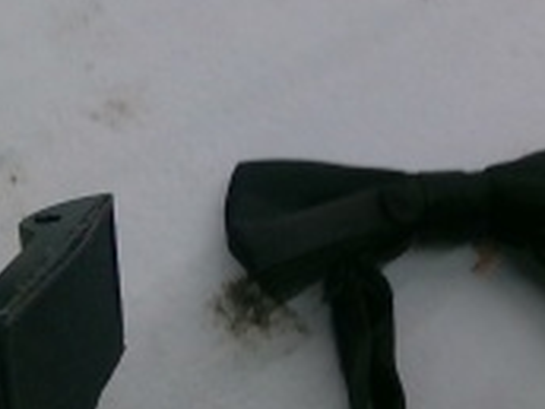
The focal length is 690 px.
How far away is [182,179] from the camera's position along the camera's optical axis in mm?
184

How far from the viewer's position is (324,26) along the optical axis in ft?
0.706

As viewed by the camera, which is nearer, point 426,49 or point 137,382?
point 137,382

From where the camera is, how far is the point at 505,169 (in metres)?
0.165

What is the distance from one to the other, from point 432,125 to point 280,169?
0.158 ft

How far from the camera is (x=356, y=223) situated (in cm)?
15.2

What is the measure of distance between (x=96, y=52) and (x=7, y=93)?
29 millimetres

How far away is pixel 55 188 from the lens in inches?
7.24

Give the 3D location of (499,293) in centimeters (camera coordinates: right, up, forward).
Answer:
(5.4, -2.1, 16.4)

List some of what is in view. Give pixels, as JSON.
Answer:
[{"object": "black bow tie", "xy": [423, 210]}]

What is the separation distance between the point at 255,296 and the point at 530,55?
11.4 centimetres

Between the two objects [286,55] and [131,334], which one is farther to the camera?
[286,55]

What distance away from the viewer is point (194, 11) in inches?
8.67

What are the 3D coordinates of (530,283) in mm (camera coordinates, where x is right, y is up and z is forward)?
(62, -19, 165)

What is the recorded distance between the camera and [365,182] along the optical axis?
0.542 feet

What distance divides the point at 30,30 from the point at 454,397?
0.545 feet

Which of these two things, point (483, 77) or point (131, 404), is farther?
point (483, 77)

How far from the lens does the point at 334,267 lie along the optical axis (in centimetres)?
15.5
